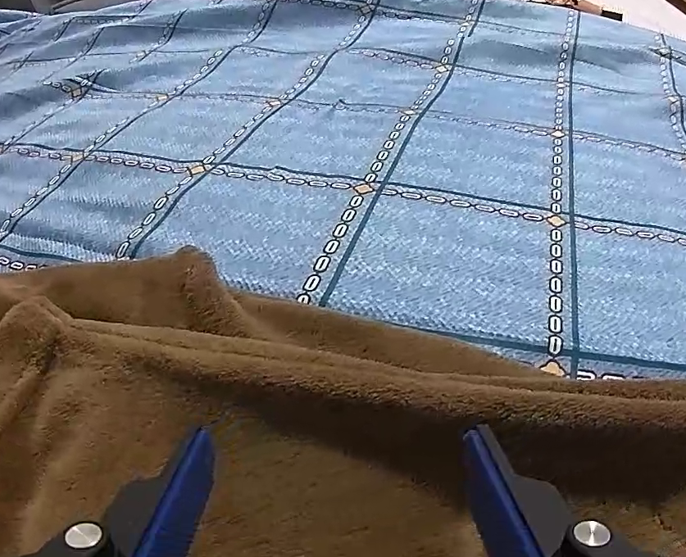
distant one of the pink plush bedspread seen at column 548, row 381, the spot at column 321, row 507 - not in this picture
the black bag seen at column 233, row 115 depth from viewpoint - not in view
